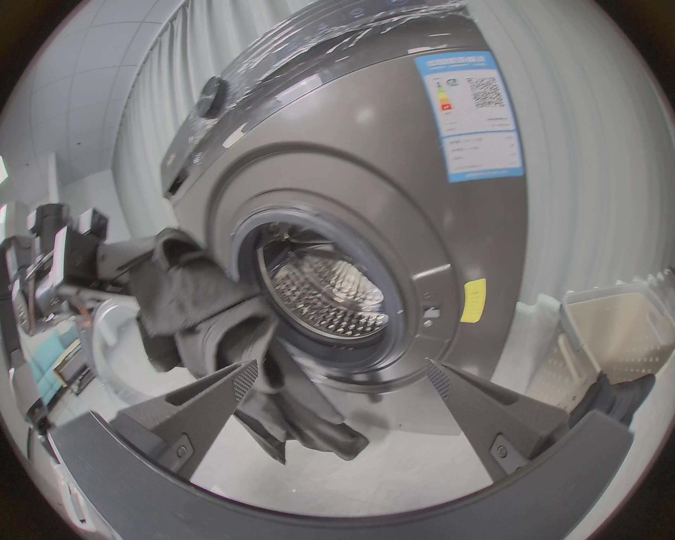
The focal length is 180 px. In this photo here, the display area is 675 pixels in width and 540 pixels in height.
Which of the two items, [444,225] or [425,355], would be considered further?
[425,355]

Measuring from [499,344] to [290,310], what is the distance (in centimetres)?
41.9

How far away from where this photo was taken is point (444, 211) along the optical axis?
0.14m

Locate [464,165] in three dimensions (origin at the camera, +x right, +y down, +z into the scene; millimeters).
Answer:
(101, -83, 116)

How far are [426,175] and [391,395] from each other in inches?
14.79

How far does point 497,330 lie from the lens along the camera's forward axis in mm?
167

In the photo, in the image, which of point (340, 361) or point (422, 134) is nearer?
point (422, 134)

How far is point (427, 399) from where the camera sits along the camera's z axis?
27.9cm

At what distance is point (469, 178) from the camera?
119 millimetres

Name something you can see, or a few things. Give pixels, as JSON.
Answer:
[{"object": "dark cloth", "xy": [619, 397]}, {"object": "garment", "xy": [196, 302]}, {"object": "basket", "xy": [619, 338]}]

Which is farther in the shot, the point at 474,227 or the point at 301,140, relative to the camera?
the point at 301,140

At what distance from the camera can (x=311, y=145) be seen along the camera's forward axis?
0.16 meters

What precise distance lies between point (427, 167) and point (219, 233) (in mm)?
335

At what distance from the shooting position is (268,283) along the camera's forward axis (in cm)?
41.1

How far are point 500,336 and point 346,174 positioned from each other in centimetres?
25.4

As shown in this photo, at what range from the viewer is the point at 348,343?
1.274 feet

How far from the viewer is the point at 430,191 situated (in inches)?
5.44

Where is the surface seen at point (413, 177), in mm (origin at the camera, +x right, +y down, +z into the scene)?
(63, -78, 138)
